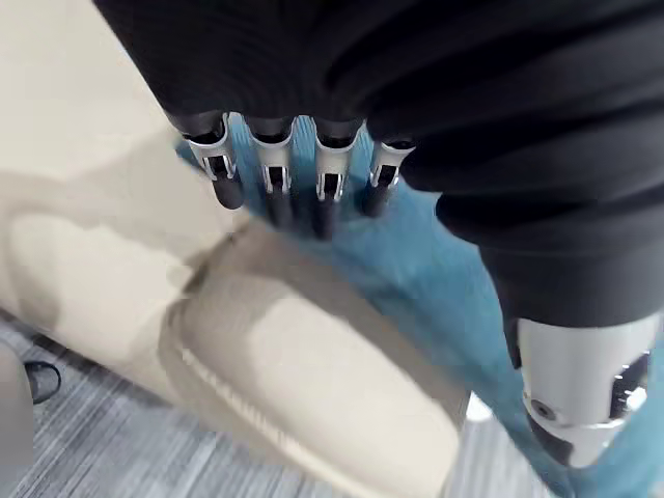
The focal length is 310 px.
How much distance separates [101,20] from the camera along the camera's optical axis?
0.666ft

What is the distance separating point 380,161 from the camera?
0.129 m

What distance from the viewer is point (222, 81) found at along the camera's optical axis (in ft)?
0.244

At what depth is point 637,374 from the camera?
72 millimetres

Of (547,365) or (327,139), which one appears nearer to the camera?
(547,365)

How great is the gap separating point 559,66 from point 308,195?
0.122 metres

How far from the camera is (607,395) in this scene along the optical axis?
0.250 ft

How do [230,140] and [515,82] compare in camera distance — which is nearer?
[515,82]

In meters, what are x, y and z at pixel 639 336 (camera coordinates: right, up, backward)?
(0.063, -0.016, -0.066)

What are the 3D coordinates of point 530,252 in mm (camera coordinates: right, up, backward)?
(39, 1, -64)

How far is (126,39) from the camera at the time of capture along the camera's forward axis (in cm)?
6.8

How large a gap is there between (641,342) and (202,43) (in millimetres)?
112

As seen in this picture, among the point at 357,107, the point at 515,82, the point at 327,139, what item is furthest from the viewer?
the point at 327,139

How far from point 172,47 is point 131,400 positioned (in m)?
0.629

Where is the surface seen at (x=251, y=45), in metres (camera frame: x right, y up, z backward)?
(-0.018, 0.042, -0.062)

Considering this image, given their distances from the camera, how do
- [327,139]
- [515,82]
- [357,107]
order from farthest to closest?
[327,139]
[357,107]
[515,82]

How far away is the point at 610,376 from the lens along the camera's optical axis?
0.073 meters

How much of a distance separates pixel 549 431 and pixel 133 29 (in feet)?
0.480

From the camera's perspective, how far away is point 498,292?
0.267 feet

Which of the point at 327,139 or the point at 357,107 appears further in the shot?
the point at 327,139

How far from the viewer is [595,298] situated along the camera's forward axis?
63mm

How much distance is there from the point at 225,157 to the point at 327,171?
43mm
